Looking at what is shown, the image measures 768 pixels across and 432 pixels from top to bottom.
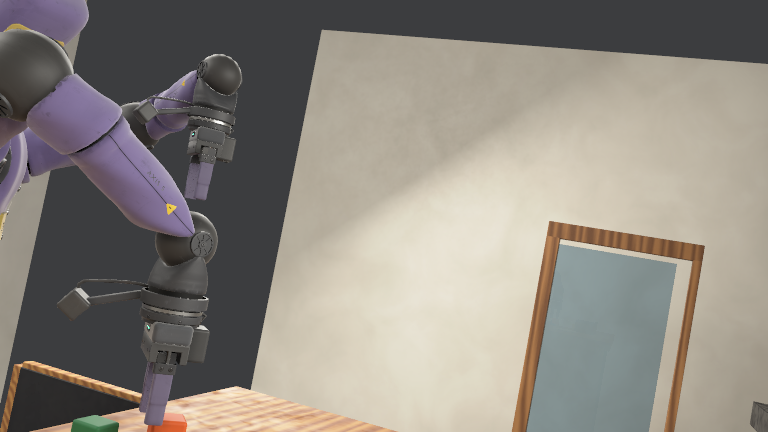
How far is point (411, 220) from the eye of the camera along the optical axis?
11.998 feet

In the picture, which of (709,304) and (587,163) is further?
(587,163)

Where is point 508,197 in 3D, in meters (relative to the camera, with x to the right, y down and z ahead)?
(0.616, -0.092, 3.506)

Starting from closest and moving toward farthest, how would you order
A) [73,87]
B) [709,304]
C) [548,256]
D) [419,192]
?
[73,87] < [548,256] < [709,304] < [419,192]

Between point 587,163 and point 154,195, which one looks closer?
point 154,195

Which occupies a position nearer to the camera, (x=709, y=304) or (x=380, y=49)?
(x=709, y=304)

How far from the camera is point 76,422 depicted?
2.469ft

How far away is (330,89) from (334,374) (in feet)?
5.040

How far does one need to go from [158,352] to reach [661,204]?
9.748 ft

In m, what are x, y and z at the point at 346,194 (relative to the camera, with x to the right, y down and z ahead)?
(-0.201, -0.115, 3.792)

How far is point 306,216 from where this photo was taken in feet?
12.648

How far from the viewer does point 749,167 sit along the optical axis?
10.391 ft

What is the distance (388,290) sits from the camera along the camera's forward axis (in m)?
3.655

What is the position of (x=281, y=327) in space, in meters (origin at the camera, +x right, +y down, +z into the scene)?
(-0.554, 0.603, 3.830)

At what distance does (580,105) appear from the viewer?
3.441 meters

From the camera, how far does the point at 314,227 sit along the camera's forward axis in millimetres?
3832

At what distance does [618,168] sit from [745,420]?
1.232 meters

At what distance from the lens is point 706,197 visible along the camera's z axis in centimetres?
321.1

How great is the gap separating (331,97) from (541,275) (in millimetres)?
1729

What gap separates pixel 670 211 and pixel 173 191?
116.85 inches

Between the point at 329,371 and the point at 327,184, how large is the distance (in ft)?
3.259

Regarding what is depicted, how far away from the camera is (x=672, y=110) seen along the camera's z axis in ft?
10.828

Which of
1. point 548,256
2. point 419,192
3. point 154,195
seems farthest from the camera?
point 419,192
